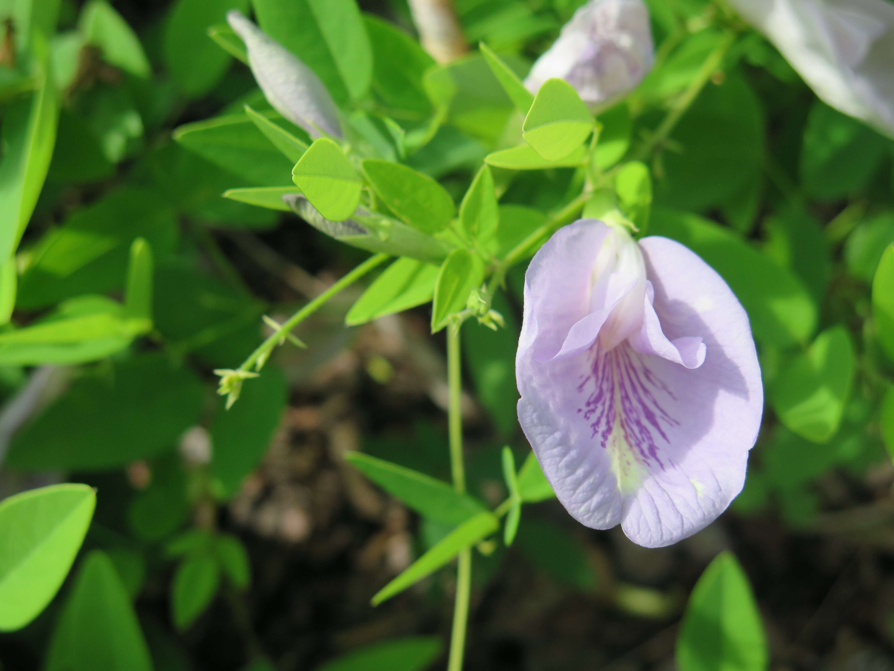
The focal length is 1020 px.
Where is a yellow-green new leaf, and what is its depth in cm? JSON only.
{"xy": [441, 554], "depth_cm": 16.3}
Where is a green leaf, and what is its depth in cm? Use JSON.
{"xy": [111, 419], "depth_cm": 20.5}
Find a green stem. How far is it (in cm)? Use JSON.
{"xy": [310, 310], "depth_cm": 15.0}
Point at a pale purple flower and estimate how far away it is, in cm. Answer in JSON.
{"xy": [637, 383], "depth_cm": 14.5}
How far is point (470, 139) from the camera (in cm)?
18.4
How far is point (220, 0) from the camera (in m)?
0.20
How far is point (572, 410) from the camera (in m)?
0.14
